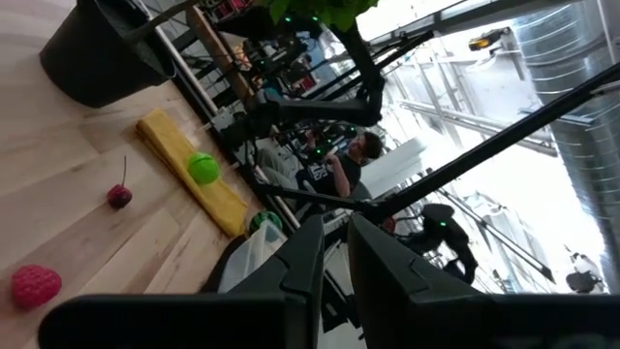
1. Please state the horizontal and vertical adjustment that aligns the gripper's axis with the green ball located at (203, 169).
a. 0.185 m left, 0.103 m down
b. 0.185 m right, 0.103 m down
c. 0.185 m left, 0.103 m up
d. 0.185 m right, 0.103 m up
a. 0.185 m left, 0.103 m down
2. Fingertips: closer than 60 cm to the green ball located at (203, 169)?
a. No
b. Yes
b. Yes
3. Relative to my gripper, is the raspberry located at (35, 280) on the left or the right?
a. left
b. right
a. left
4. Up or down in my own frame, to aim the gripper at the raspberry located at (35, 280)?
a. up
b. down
b. down
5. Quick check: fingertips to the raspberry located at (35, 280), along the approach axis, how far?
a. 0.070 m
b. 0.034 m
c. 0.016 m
a. 0.070 m
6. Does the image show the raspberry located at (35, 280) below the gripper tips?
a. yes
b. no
a. yes
